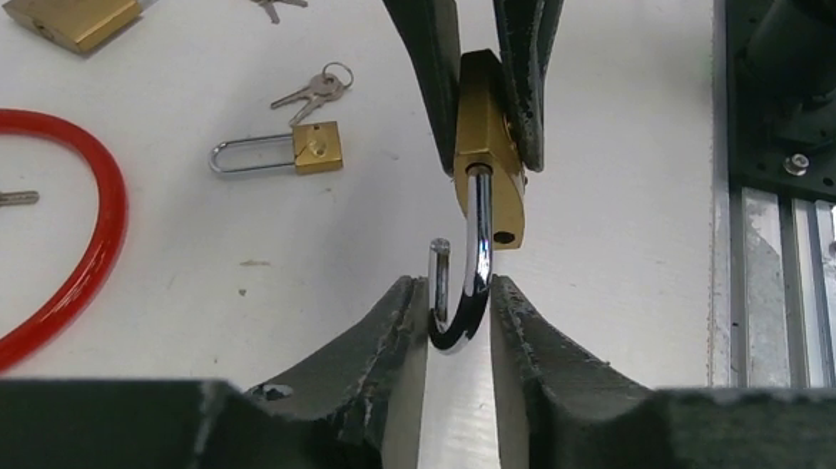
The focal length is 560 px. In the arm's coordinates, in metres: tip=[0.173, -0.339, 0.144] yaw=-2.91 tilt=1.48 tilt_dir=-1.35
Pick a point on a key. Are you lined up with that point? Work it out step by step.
Key: at (23, 196)
Spot straight below the gripper: (457, 290)
Gap right in the image ≈ -0.227 m
Gap up in the image ≈ 0.107 m
Image right, in the arm's axes = (cos(yaw), sin(yaw)) = (cos(-2.91), sin(-2.91)) = (-0.973, -0.230)
Image up, in the arm's axes = (-sin(yaw), cos(yaw)) = (0.230, -0.973)
Move = gap right × image right + gap up × image up = -0.227 × (-0.973, -0.230) + 0.107 × (0.230, -0.973) = (0.245, -0.052) m
New position = tip + move = (0.173, -0.339) + (0.245, -0.052) = (0.418, -0.391) m
Distance to move = √(0.245² + (-0.052)²) = 0.250 m
Lined up (within 0.02 m)? 0.250 ≥ 0.02, so no
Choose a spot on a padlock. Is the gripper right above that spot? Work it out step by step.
Padlock: at (74, 9)
Spot straight below the gripper: (457, 290)
Gap right in the image ≈ -0.243 m
Gap up in the image ≈ 0.241 m
Image right, in the arm's axes = (cos(yaw), sin(yaw)) = (cos(-2.91), sin(-2.91)) = (-0.973, -0.230)
Image up, in the arm's axes = (-sin(yaw), cos(yaw)) = (0.230, -0.973)
Move = gap right × image right + gap up × image up = -0.243 × (-0.973, -0.230) + 0.241 × (0.230, -0.973) = (0.292, -0.179) m
New position = tip + move = (0.173, -0.339) + (0.292, -0.179) = (0.465, -0.518) m
Distance to move = √(0.292² + (-0.179)²) = 0.342 m
Lined up (within 0.02 m)? 0.342 ≥ 0.02, so no
